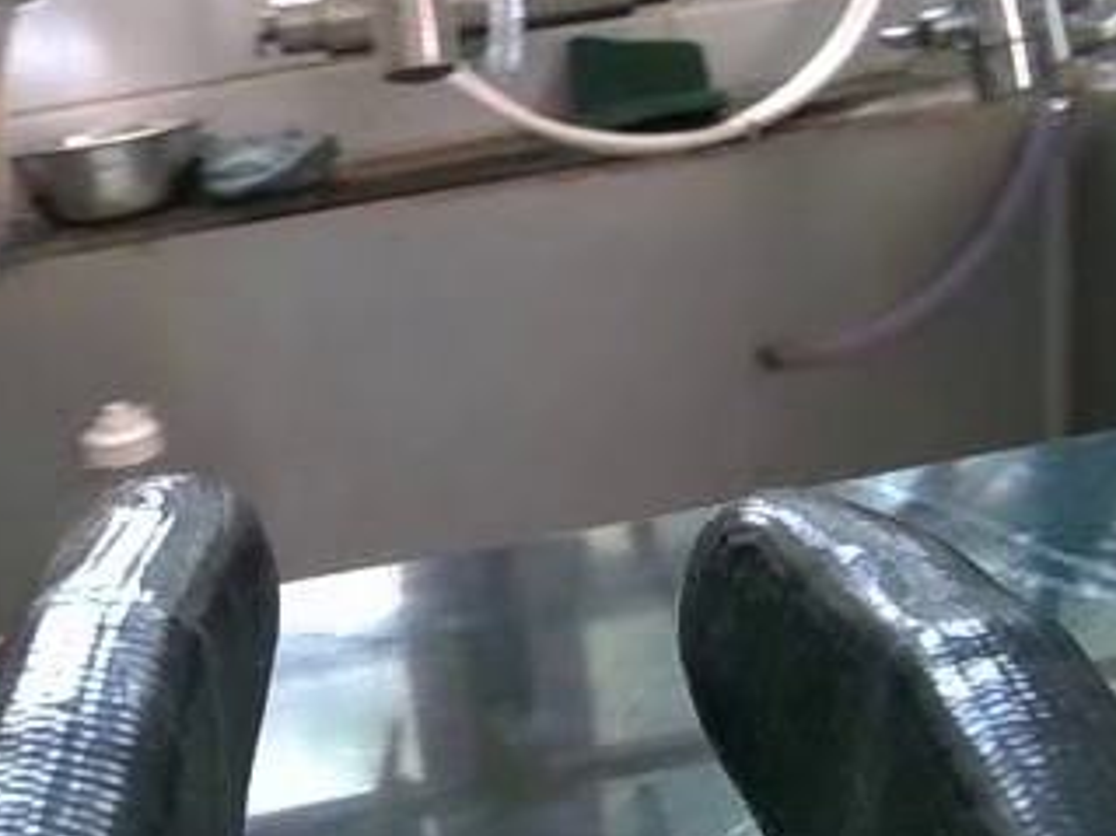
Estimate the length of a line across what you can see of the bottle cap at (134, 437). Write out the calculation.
Actual size ≈ 3.3 cm
Endpoints: (78, 437), (166, 437)
Size in the image = 166 - 78 = 88 px
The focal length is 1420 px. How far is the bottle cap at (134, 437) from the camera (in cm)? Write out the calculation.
Depth = focal length × actual size / size in the image = 1420 × 3.3 / 88 = 53.2 cm
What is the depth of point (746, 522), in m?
0.09
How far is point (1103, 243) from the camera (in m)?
0.58
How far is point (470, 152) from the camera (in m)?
0.60
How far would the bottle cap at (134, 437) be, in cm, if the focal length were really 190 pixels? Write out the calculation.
Depth = focal length × actual size / size in the image = 190 × 3.3 / 88 = 7.1 cm
